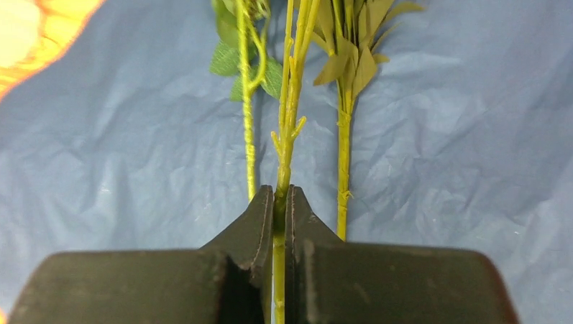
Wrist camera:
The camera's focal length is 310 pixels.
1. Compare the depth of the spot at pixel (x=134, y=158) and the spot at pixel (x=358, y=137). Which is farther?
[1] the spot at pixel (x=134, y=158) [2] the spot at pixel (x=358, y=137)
1
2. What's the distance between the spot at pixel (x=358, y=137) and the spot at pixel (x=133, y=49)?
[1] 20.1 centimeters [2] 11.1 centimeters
1
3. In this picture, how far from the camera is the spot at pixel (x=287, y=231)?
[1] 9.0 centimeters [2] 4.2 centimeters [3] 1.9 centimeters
1
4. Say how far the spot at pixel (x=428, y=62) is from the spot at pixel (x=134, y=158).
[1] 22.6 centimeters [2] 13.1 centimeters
1
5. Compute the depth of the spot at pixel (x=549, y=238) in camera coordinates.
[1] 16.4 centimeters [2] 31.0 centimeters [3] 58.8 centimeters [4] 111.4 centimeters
1
